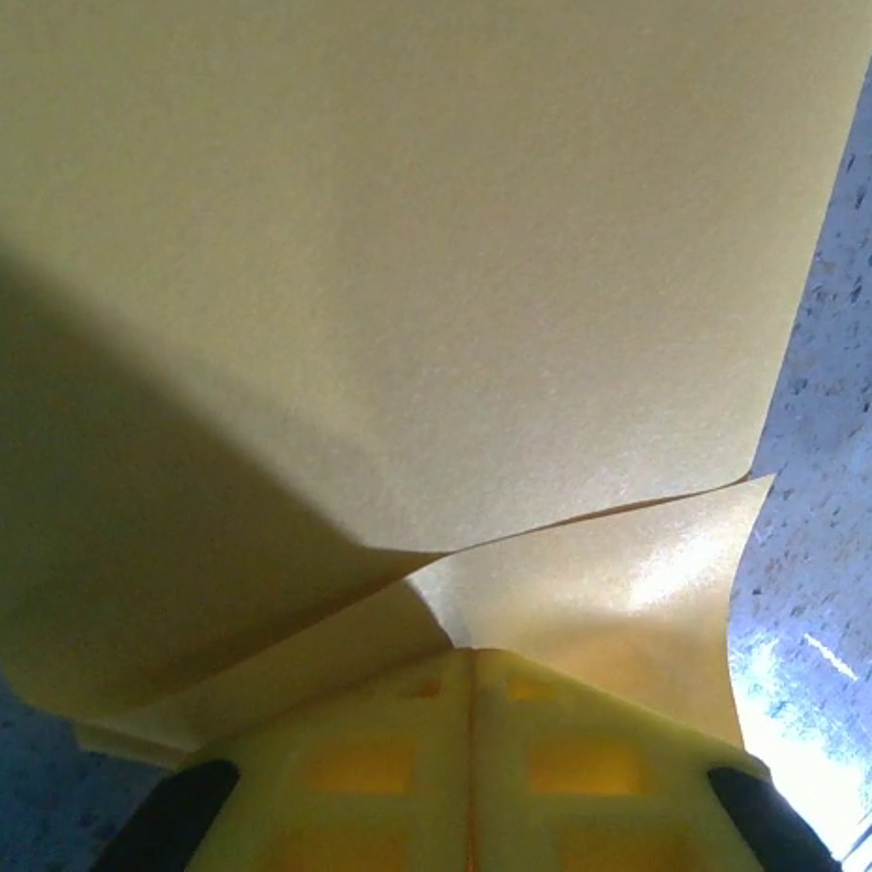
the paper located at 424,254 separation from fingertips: 5.6 cm
